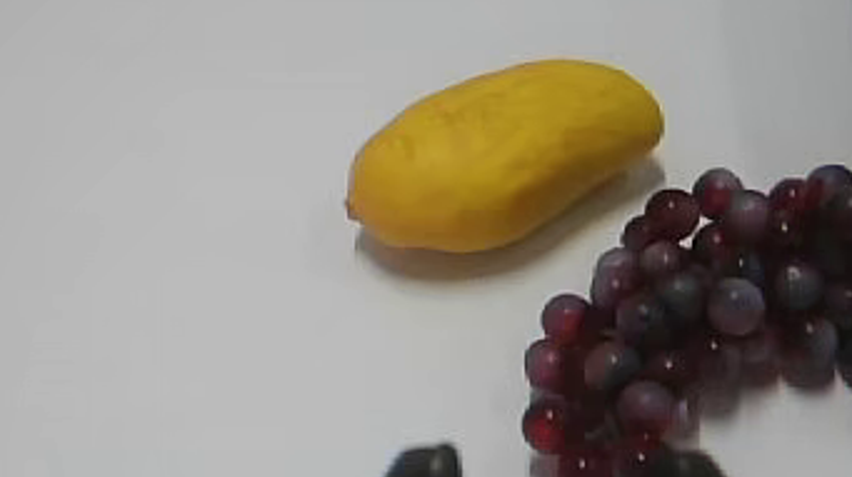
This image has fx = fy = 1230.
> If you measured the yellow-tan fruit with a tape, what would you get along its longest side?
12.1 cm
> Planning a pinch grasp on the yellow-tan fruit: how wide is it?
6.1 cm
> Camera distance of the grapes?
40.0 cm
